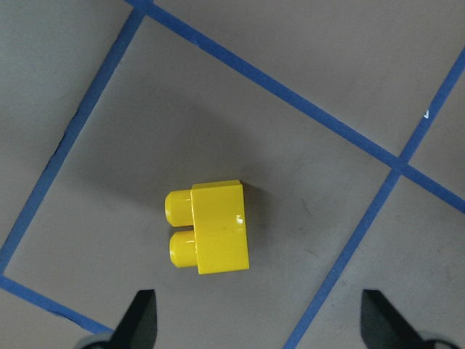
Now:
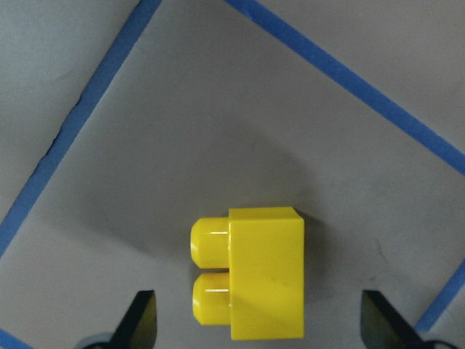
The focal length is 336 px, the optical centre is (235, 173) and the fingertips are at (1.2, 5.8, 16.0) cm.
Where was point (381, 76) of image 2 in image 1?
[295, 81]
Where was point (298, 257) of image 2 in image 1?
[241, 211]
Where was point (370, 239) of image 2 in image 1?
[297, 199]
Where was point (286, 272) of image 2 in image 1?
[233, 223]
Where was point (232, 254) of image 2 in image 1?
[194, 214]
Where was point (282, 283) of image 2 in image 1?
[231, 230]
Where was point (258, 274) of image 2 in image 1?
[214, 226]
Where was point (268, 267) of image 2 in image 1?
[220, 220]
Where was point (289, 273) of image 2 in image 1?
[235, 223]
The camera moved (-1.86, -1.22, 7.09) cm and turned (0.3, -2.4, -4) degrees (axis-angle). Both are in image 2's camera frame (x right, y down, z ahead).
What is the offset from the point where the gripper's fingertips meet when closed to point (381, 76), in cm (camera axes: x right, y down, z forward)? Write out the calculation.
Same point in image 1: (295, 81)
Lens distortion: small
Corrected for the turn = (295, 81) rotated by (-0.3, 2.4, 4) degrees = (316, 87)
Shift in x = 316 − 381 = -65 px
Pixels from centre = 316 − 235 = 81 px
Depth = (focal length × move right − pixels from centre × move ahead) ÷ shift = (336 × (-1.86) − 81 × 7.09) ÷ (-65) = (-624.96 − 574.29) ÷ (-65) = -1199.25 ÷ (-65) = 18.4 cm
Right of the camera = (x − centre x) × depth ÷ focal length = (381 − 235) × 18.4 ÷ 336 = 8.0 cm
Down from the camera = (y − centre y) × depth ÷ focal length = (76 − 173) × 18.4 ÷ 336 = -5.3 cm
From the fingertips = (right, down, depth) − fingertips = (8.0, -5.3, 18.4) − (1.2, 5.8, 16.0) = (6.8, -11.1, 2.4) cm
Between the fingers? no
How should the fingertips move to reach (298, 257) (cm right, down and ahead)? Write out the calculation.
Same point in image 1: (241, 211)
Lens distortion: small
Corrected for the turn = (241, 211) rotated by (-0.3, 2.4, 4) degrees = (252, 214)
Shift in x = 252 − 298 = -46 px
Pixels from centre = 252 − 235 = 17 px
Depth = (focal length × move right − pixels from centre × move ahead) ÷ shift = (336 × (-1.86) − 17 × 7.09) ÷ (-46) = (-624.96 − 120.53) ÷ (-46) = -745.49 ÷ (-46) = 16.2 cm
Right of the camera = (x − centre x) × depth ÷ focal length = (298 − 235) × 16.2 ÷ 336 = 3.0 cm
Down from the camera = (y − centre y) × depth ÷ focal length = (257 − 173) × 16.2 ÷ 336 = 4.0 cm
From the fingertips = (right, down, depth) − fingertips = (3.0, 4.0, 16.2) − (1.2, 5.8, 16.0) = (1.8, -1.8, 0.2) cm
Between the fingers? maybe
